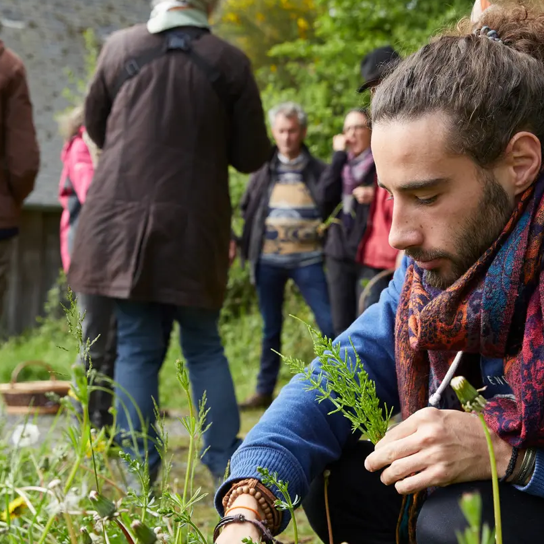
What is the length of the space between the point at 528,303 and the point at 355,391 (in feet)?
1.36

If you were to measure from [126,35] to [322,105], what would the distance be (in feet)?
20.4

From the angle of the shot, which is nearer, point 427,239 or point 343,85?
point 427,239

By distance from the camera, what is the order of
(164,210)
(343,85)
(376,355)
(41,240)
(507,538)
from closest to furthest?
(507,538)
(376,355)
(164,210)
(343,85)
(41,240)

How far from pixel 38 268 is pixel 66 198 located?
9615 millimetres

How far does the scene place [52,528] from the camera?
1843mm

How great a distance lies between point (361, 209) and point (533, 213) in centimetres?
438

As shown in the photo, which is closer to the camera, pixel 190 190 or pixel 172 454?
pixel 172 454

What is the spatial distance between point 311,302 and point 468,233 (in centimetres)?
489

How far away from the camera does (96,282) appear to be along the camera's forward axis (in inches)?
144

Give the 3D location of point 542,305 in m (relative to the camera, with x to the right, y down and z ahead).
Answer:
(0.46, 0.06, 1.56)

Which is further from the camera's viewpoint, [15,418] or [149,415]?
[15,418]

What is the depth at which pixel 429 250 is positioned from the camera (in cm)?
165

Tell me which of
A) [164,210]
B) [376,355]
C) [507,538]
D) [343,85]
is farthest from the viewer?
[343,85]

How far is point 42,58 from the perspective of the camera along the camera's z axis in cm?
1705

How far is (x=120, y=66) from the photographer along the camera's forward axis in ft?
12.3

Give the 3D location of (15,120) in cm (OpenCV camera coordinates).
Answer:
(-117, -69, 425)

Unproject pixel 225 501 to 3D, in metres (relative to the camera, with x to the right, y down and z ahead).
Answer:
(-0.08, 0.41, 1.64)

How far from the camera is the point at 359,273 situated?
619 centimetres

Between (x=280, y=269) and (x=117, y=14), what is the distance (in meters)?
14.0

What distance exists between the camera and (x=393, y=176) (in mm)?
1626

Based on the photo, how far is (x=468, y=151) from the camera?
1.61 meters

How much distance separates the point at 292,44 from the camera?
12.6 m
